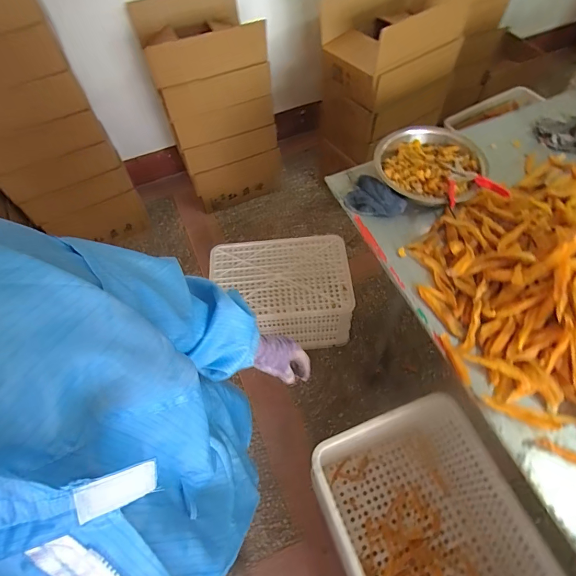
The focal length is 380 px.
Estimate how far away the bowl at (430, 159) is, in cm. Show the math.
Edges: (374, 164), (487, 164)
Actual span ≈ 28.6 cm
Apparent span = 487 − 374 = 113 px
Distance = focal length × actual span ÷ apparent span = 380 × 28.6 ÷ 113 = 96.2 cm
